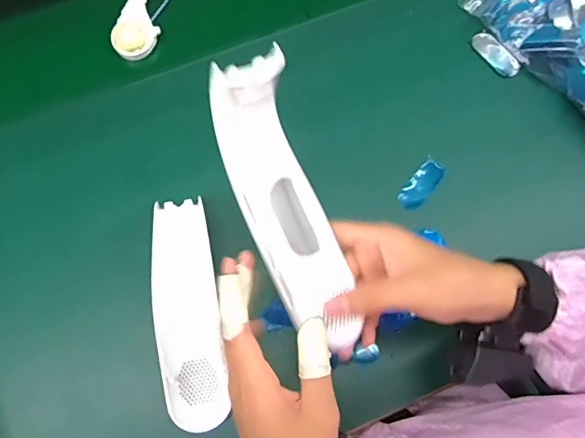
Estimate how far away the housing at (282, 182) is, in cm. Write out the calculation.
Edge pixels: (244, 65), (332, 350)
True size ≈ 19.6 cm
Apparent size = √((332 − 244)² + (350 − 65)²) = 298 px
Focal length ≈ 480 px
Depth = focal length × true size / apparent size = 480 × 19.6 / 298 = 31.6 cm
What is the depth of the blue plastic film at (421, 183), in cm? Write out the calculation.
Edge pixels: (439, 163), (403, 207)
True size ≈ 5.6 cm
Apparent size = √((439 − 403)² + (207 − 163)²) = 57 px
Depth = focal length × true size / apparent size = 480 × 5.6 / 57 = 47.2 cm
